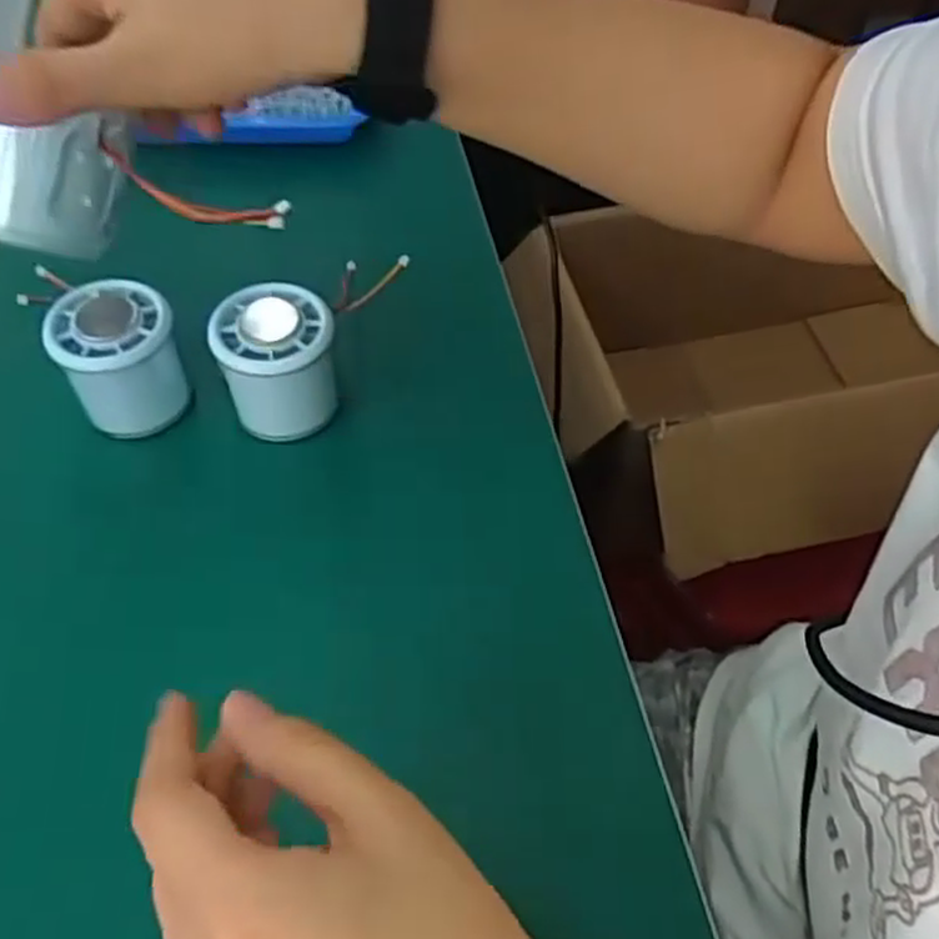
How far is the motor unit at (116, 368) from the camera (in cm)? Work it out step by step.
Edges: (115, 278), (115, 439)
Physical span ≈ 8.0 cm
Apparent span = 439 − 278 = 161 px
Focal length ≈ 880 px
Distance from the camera = focal length × physical span ÷ apparent span = 880 × 8.0 ÷ 161 = 43.7 cm
